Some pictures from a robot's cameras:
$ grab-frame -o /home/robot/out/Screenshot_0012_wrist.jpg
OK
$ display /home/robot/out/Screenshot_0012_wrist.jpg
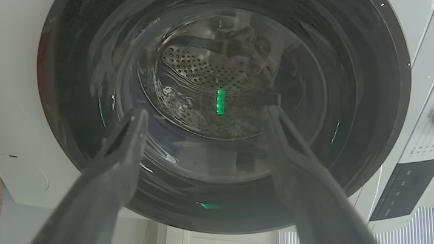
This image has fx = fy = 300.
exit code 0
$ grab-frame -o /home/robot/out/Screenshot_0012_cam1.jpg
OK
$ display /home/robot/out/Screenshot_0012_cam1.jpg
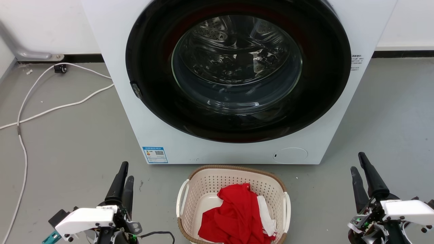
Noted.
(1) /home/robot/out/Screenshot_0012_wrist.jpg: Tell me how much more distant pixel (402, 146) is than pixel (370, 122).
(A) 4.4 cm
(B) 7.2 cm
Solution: (B) 7.2 cm
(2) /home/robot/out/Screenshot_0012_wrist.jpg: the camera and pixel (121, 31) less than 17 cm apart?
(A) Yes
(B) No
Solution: (B) No
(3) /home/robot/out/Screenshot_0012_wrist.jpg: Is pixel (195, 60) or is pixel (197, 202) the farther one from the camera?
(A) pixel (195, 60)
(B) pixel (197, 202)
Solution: (B) pixel (197, 202)
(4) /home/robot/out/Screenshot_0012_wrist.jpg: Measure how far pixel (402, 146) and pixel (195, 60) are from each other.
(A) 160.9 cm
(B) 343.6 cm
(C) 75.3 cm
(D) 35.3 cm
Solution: (D) 35.3 cm
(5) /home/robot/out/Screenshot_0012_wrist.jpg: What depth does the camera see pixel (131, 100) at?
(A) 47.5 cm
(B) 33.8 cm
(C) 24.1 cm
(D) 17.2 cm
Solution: (A) 47.5 cm
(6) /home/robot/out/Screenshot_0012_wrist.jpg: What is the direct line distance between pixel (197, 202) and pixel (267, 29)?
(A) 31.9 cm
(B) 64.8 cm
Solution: (A) 31.9 cm
